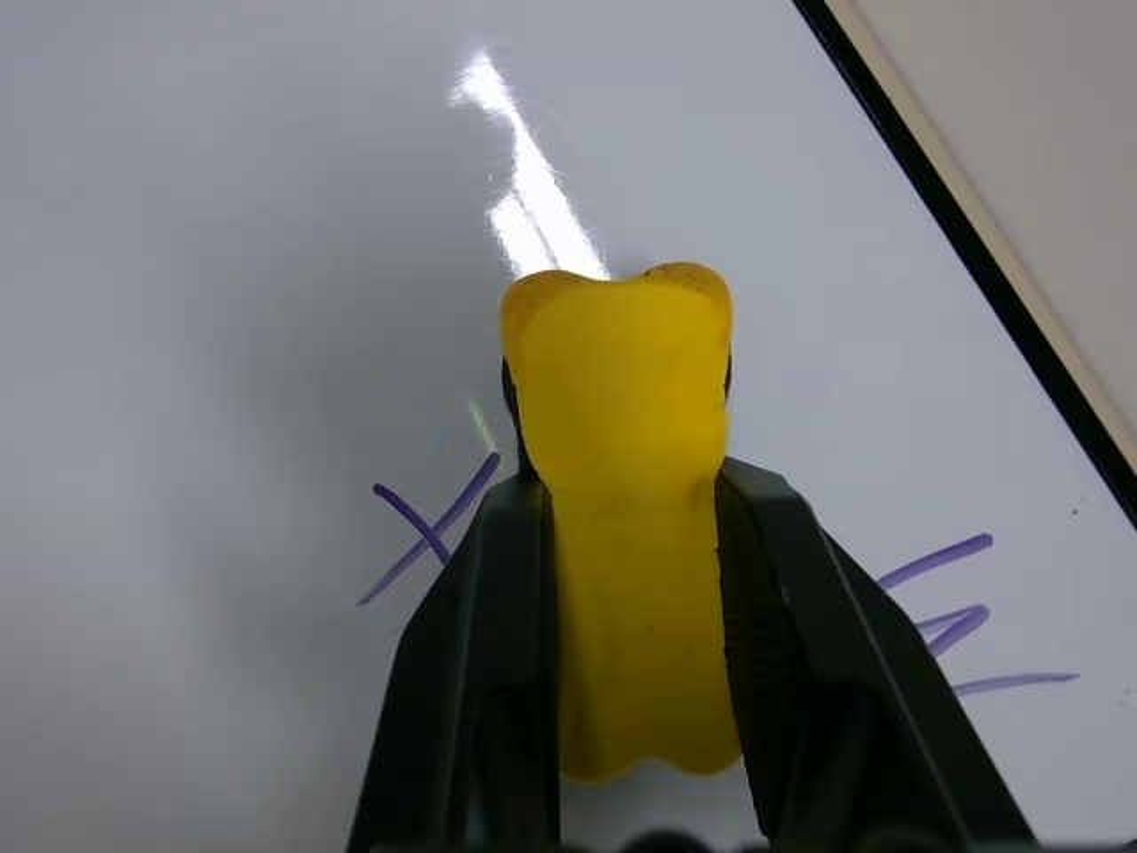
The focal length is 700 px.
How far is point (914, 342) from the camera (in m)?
0.126
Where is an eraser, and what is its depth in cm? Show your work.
Position in the image: (626, 462)
Edges: (614, 280), (647, 758)
Span in pixels = sqrt((647 - 614)^2 + (758 - 280)^2) = 479 px
Actual span: about 6.1 cm
Depth = focal length * actual span / span in pixels = 700 * 6.1 / 479 = 8.9 cm
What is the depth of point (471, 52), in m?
0.130
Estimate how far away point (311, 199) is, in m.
0.130
